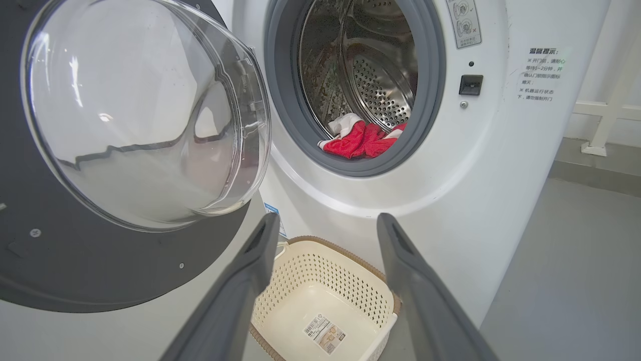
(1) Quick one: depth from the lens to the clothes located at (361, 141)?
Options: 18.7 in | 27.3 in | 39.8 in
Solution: 18.7 in
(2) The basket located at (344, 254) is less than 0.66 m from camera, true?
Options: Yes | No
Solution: Yes
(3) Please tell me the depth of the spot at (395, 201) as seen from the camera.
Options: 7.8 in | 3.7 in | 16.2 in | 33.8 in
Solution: 16.2 in
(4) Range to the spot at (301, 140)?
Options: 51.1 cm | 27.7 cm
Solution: 51.1 cm
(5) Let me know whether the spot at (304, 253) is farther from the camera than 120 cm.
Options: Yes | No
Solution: No
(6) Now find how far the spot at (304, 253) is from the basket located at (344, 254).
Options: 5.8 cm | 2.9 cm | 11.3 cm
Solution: 11.3 cm
